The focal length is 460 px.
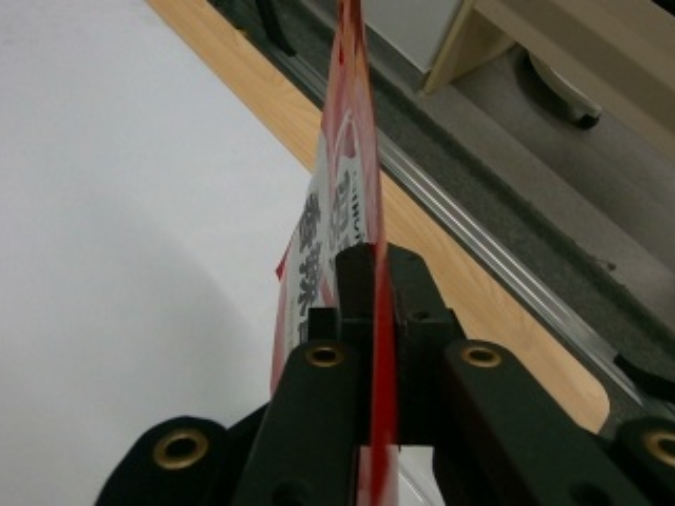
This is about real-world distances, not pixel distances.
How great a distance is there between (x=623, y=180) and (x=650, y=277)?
0.386 metres

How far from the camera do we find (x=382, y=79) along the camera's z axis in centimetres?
156.5

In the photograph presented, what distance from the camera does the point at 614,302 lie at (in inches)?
50.88

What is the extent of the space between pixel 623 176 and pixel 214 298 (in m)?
1.661

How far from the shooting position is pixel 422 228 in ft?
1.609

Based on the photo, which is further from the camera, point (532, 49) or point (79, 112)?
point (532, 49)

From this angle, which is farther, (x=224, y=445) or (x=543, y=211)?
(x=543, y=211)

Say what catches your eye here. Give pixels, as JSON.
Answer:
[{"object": "packet", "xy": [353, 159]}]

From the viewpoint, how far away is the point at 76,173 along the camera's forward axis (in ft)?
1.325

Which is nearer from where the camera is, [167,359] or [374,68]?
[167,359]

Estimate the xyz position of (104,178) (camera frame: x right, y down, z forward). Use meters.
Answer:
(-0.209, -0.067, 0.408)

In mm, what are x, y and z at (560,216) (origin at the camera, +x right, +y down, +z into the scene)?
(688, -114, 1417)

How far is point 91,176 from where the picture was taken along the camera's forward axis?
406 millimetres

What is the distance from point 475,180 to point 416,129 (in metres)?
0.250

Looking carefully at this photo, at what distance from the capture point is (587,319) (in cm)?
124.0

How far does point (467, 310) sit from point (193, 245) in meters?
0.265

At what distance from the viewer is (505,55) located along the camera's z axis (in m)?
1.813

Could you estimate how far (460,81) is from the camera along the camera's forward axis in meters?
1.661
